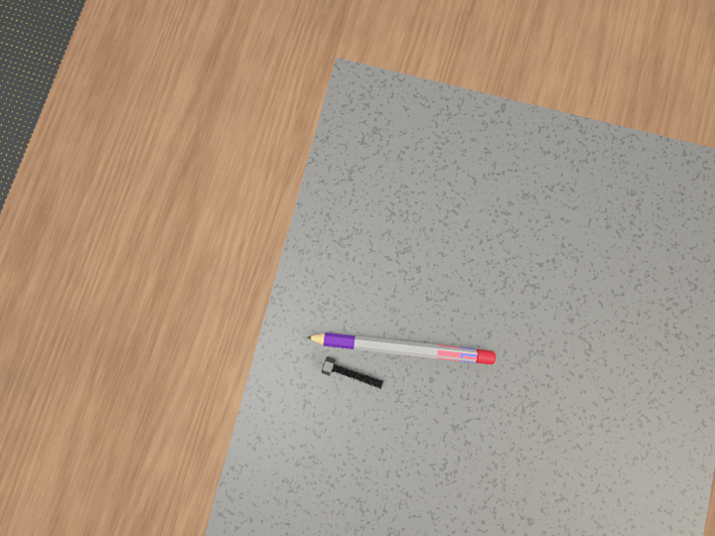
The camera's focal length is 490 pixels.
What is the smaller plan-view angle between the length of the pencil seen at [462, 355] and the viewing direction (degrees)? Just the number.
83
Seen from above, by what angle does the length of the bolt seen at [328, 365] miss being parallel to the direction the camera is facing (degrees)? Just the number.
70
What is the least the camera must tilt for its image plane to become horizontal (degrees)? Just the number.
6
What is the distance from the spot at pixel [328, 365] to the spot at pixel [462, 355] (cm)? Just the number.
8
